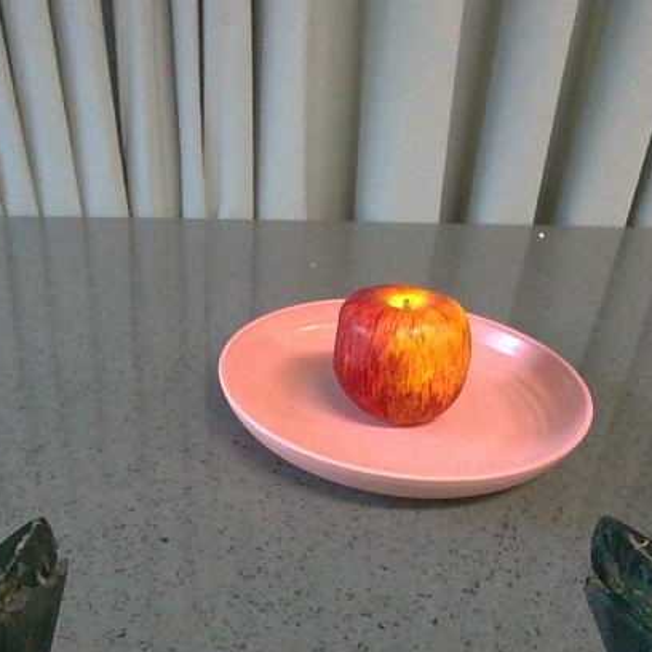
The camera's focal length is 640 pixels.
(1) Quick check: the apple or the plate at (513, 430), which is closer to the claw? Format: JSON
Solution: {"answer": "apple"}
